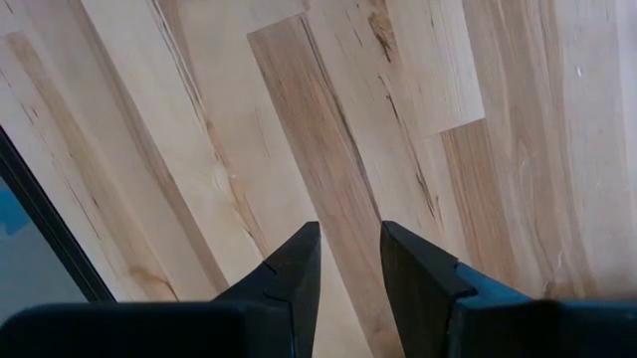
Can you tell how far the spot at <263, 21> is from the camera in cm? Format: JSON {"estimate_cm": 20.1}
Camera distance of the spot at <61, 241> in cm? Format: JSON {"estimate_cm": 24.9}
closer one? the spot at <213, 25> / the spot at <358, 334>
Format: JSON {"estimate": "spot at <213, 25>"}
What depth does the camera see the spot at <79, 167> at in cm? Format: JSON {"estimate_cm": 23.1}
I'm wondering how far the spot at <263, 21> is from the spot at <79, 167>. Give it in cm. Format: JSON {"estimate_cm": 16.8}
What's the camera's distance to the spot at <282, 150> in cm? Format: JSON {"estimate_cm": 22.6}
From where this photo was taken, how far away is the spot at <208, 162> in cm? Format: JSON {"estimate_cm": 22.9}
